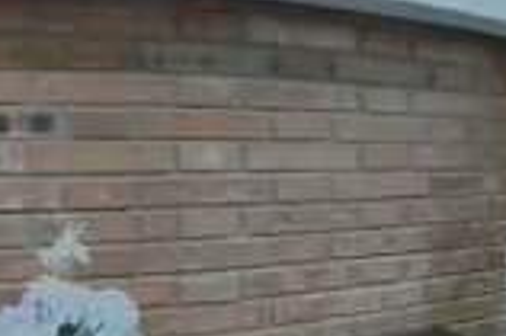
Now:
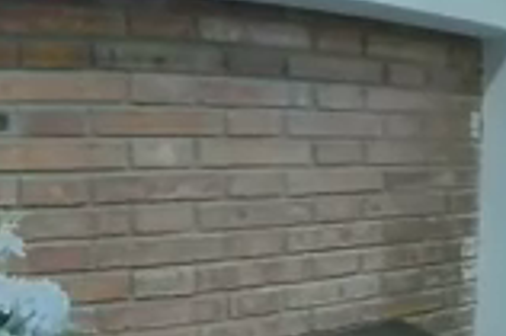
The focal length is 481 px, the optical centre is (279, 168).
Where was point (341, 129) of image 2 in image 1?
[387, 133]
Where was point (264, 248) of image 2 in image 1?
[309, 253]
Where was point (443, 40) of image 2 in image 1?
[490, 42]
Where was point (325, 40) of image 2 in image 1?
[371, 42]
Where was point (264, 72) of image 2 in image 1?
[311, 74]
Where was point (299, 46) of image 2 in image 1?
[346, 48]
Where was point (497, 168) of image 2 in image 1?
out of view
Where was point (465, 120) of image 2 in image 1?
out of view
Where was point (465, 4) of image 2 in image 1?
out of view
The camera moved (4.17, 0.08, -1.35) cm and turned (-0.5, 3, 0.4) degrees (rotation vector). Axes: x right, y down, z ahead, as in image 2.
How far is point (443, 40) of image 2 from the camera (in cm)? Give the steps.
Same point in image 1: (490, 42)
Lens distortion: too large to triangulate
Depth by eye ≈ 110.0 cm
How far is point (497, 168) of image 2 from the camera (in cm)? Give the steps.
Same point in image 1: out of view, so can't triangulate
Depth by eye ≈ 111.0 cm
